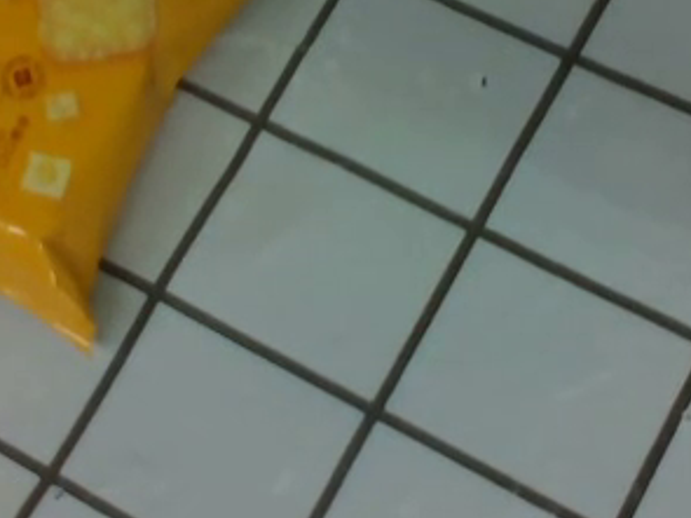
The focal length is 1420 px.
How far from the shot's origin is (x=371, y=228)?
26.7cm

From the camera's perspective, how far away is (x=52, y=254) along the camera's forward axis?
0.25 metres

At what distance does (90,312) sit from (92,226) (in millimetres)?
16

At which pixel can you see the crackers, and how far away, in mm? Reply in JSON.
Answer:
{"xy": [31, 80], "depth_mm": 254}

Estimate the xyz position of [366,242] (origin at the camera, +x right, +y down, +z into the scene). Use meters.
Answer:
(0.004, -0.003, 0.266)

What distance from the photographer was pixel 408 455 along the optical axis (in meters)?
0.25

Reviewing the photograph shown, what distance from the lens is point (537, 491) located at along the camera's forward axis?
0.820 feet

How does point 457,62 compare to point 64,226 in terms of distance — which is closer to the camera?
point 64,226

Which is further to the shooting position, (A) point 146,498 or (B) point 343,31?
(B) point 343,31

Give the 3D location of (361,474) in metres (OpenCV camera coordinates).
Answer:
(0.003, 0.039, 0.254)

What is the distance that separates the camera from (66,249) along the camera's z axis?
25.4 centimetres

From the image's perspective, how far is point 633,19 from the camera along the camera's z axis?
0.27m

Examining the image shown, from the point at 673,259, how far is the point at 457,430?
0.164 ft

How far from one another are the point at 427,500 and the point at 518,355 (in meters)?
0.03

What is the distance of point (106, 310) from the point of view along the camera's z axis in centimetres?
26.8

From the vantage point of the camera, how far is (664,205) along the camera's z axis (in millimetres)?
262

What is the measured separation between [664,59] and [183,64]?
0.298ft
